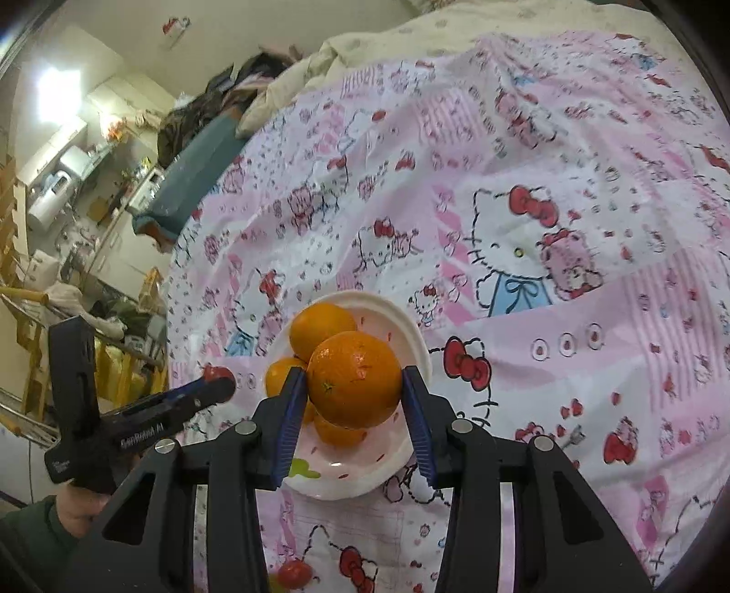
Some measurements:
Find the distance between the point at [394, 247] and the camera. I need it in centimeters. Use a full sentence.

In this image, the depth of the point at [394, 247] is roughly 29.1 centimetres.

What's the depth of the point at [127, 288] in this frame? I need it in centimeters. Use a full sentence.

In this image, the depth of the point at [127, 288] is roughly 180.7 centimetres.

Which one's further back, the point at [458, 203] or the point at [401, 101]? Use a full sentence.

Ranking the point at [458, 203] and the point at [401, 101] by depth, the farther comes out as the point at [401, 101].

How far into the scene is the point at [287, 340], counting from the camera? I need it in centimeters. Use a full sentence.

From where the picture was taken, the point at [287, 340] is about 30.7 centimetres away.

